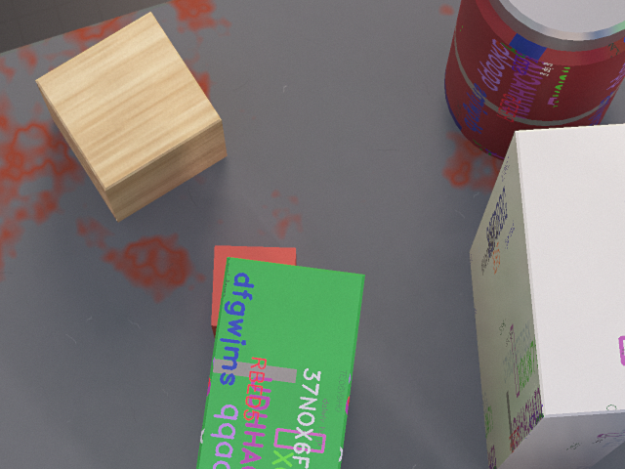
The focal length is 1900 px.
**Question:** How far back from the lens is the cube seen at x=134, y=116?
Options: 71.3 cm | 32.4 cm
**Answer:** 71.3 cm

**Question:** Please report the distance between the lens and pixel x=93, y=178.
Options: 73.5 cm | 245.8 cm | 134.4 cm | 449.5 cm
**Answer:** 73.5 cm

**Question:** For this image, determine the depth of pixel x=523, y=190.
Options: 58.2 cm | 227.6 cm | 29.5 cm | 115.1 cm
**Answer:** 58.2 cm

